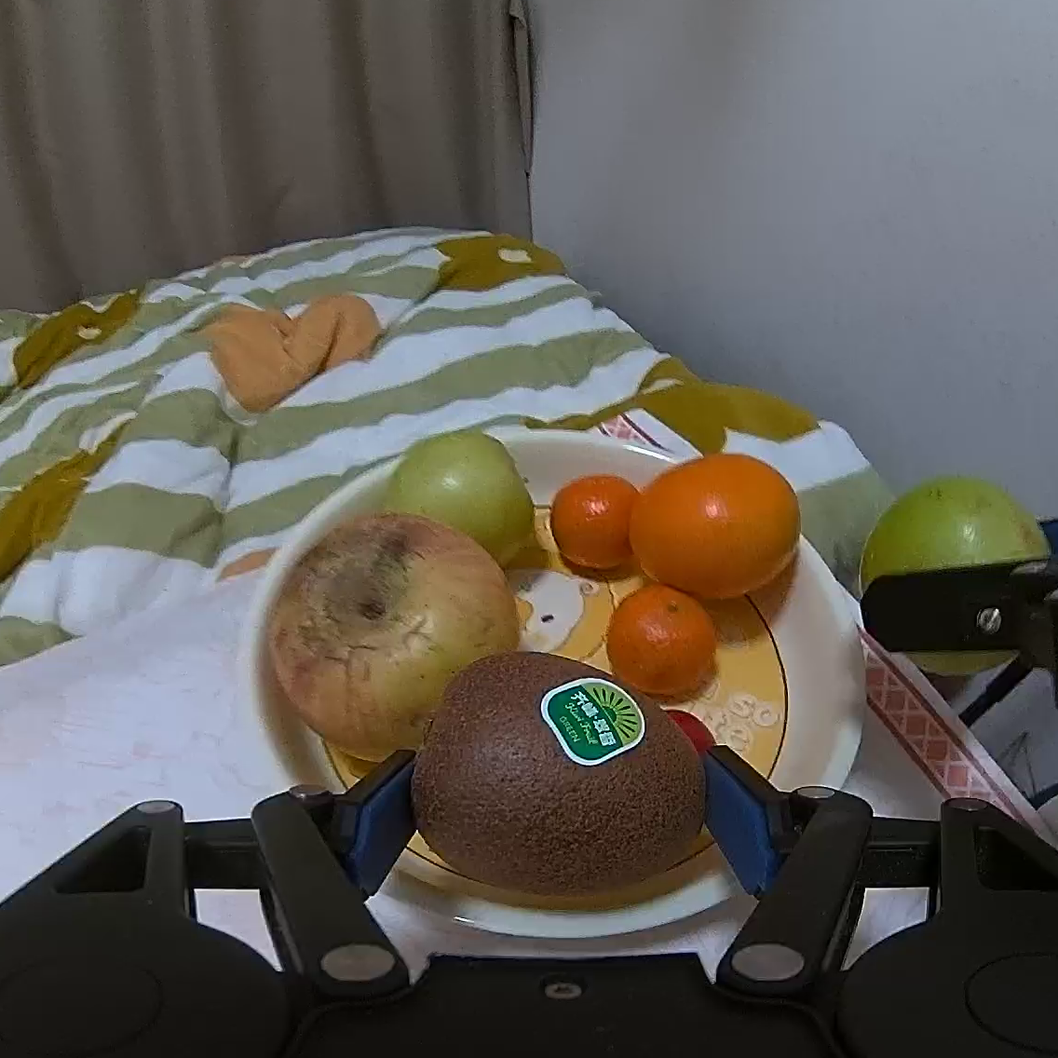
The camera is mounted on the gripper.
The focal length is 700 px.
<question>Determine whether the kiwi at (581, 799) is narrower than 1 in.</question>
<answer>No</answer>
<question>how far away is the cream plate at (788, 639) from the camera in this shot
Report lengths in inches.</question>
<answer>9.6</answer>
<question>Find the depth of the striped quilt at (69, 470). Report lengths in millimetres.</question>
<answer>572</answer>
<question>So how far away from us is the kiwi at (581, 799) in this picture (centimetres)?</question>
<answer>12.3</answer>
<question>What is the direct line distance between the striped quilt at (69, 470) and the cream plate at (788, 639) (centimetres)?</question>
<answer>68.9</answer>
